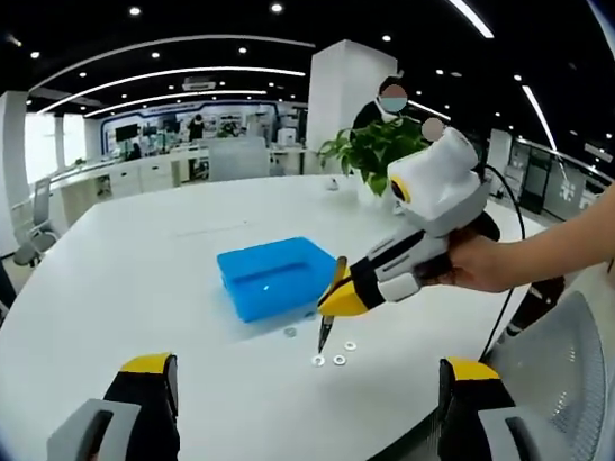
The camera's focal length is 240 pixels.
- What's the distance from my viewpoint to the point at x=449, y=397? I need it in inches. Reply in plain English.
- The distance between the lens and the point at x=449, y=397 is 2.4in.
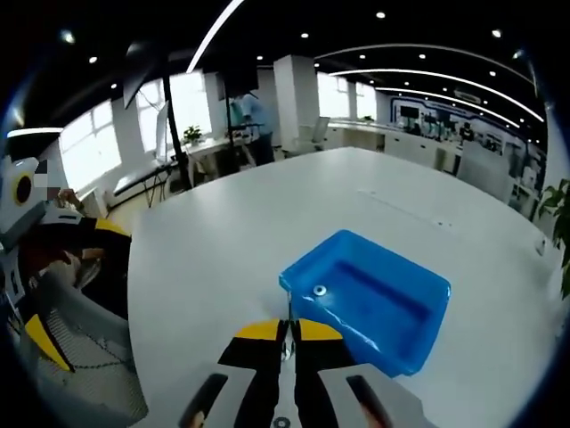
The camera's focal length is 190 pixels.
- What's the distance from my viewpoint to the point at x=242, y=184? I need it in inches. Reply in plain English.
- The distance between the lens and the point at x=242, y=184 is 23.0in.
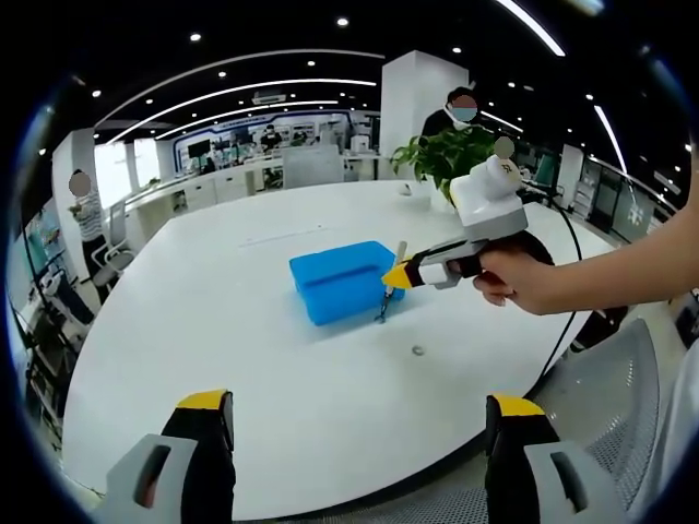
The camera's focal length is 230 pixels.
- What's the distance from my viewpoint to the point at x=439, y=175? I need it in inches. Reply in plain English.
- The distance between the lens and the point at x=439, y=175 is 25.8in.
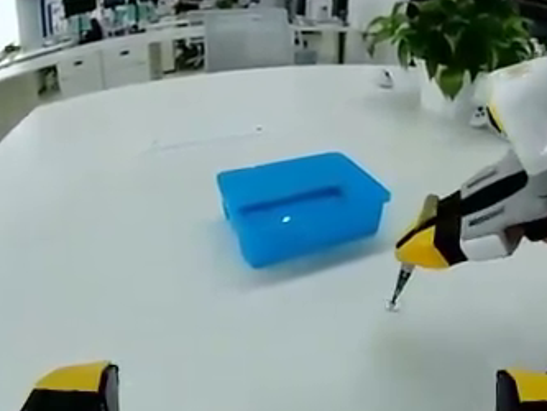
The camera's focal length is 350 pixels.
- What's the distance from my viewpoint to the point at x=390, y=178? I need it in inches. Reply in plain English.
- The distance between the lens and the point at x=390, y=178 is 19.4in.
